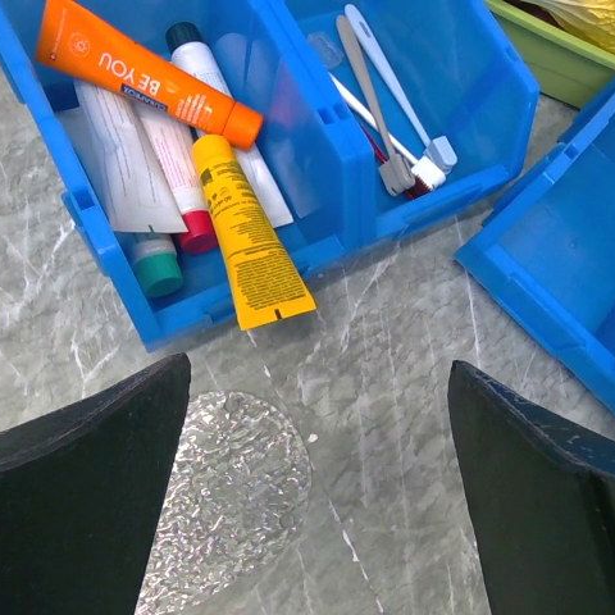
Is the blue bin at [614, 253] at a distance of less than 200 mm from the tips of the gripper fingers? True or false? false
Please estimate the fingertips' distance from the orange toothpaste tube at [78, 45]. Measure in millimeters. Roughly is fine. Reply in plain English. Straight-line range from the fingertips to the orange toothpaste tube at [78, 45]: 302 mm.
The yellow toothpaste tube at [269, 291], left of the hand or right of it? Answer in a sentence. The side of the gripper that the yellow toothpaste tube at [269, 291] is on is the left.
If we only count the gripper's forward direction, how far is the yellow toothpaste tube at [269, 291] from the fingertips in millimeters? Roughly is fine. Answer in a sentence. The approach depth from the fingertips to the yellow toothpaste tube at [269, 291] is about 115 mm.
